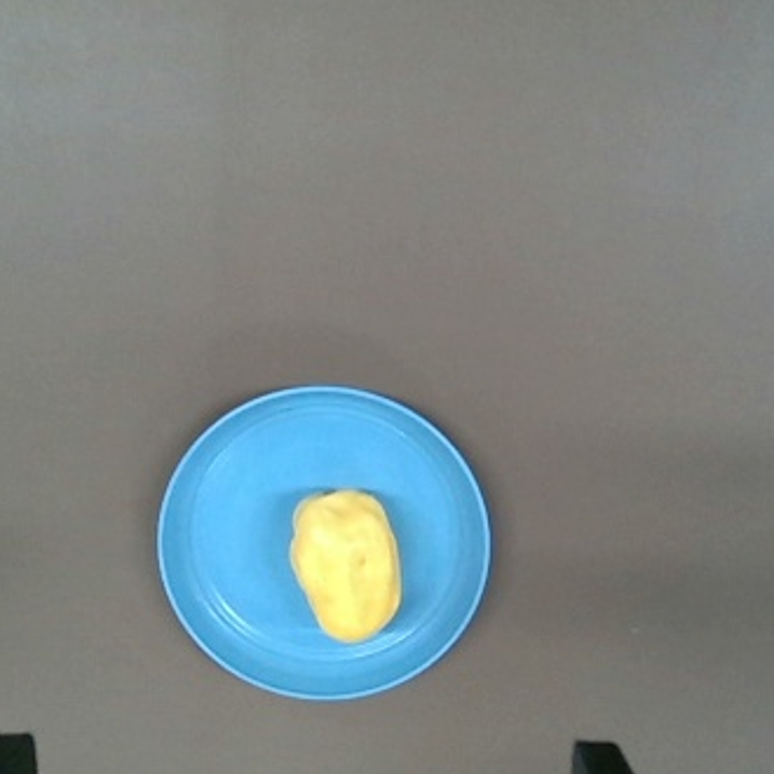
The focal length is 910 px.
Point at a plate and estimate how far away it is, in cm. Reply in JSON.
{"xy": [289, 444], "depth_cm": 54.3}
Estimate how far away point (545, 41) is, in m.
0.497
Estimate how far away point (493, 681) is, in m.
0.582
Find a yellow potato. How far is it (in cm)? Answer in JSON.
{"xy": [348, 568], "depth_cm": 50.9}
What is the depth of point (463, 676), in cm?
58.2
